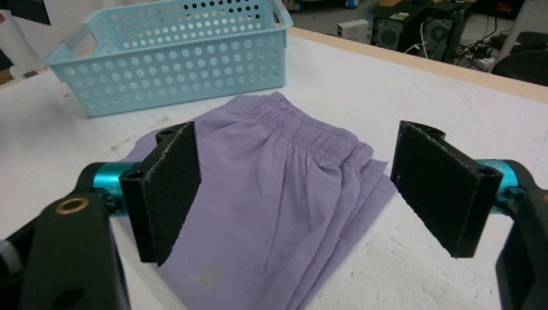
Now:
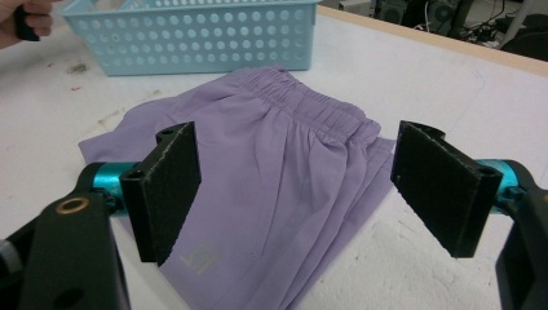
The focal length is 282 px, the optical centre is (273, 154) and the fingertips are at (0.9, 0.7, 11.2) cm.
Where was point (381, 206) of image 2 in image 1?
[375, 224]
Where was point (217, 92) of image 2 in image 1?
[222, 120]
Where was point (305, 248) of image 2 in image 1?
[303, 265]
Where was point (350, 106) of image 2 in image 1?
[344, 131]
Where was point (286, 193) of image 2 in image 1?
[286, 213]
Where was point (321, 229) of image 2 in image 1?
[318, 246]
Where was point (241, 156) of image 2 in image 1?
[243, 180]
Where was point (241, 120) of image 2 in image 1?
[243, 146]
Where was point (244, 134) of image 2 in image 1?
[247, 159]
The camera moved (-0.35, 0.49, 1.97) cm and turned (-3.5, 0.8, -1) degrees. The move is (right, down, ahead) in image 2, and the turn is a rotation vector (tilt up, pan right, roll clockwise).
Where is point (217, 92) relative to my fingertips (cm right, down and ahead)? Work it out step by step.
Same point in image 1: (222, 120)
Lens distortion: small
Without the rotation = (222, 120) rotated by (3.5, -0.8, 1) degrees = (218, 101)
Parallax in y = 101 - 92 = 9 px, too small to triangulate
Depth ~ 26.8 cm
Right of the camera = (x - centre x) * depth / focal length = (217 - 273) * 26.8 / 282 = -5.3 cm
Down from the camera = (y - centre y) * depth / focal length = (92 - 154) * 26.8 / 282 = -5.9 cm
From the fingertips = (right, down, depth) - fingertips = (-5.3, -5.9, 26.8) - (0.9, 0.7, 11.2) = (-6.2, -6.6, 15.6) cm
Is that point where the fingertips would close? no
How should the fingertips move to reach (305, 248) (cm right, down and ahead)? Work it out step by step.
Same point in image 1: (303, 265)
Lens distortion: small
Without the rotation = (303, 265) rotated by (3.5, -0.8, 1) degrees = (297, 246)
Parallax in x = 297 - 305 = -8 px, too small to triangulate
Depth ~ 18.3 cm
Right of the camera = (x - centre x) * depth / focal length = (305 - 273) * 18.3 / 282 = 2.1 cm
Down from the camera = (y - centre y) * depth / focal length = (248 - 154) * 18.3 / 282 = 6.1 cm
From the fingertips = (right, down, depth) - fingertips = (2.1, 6.1, 18.3) - (0.9, 0.7, 11.2) = (1.2, 5.4, 7.1) cm
Is that point where the fingertips would close? no
